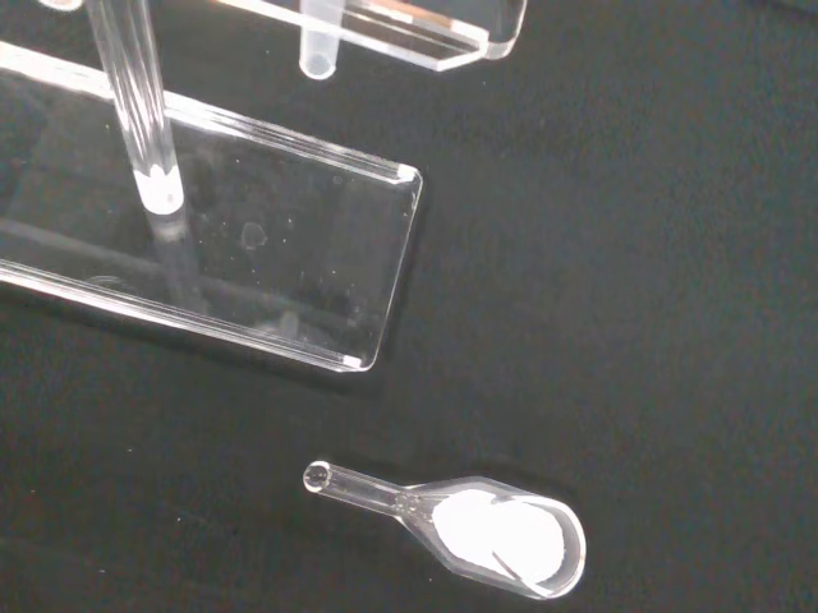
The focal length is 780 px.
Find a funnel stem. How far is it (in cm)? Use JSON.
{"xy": [318, 52], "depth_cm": 21.3}
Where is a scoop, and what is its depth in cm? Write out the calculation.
Position in the image: (493, 529)
Endpoints: (303, 474), (585, 562)
Size in the image = √((585 - 303)² + (562 - 474)²) = 295 px
True size ≈ 10.9 cm
Depth = focal length · true size / size in the image = 780 · 10.9 / 295 = 28.8 cm
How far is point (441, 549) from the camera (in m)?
0.288
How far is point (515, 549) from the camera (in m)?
0.290
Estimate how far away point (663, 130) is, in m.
0.382
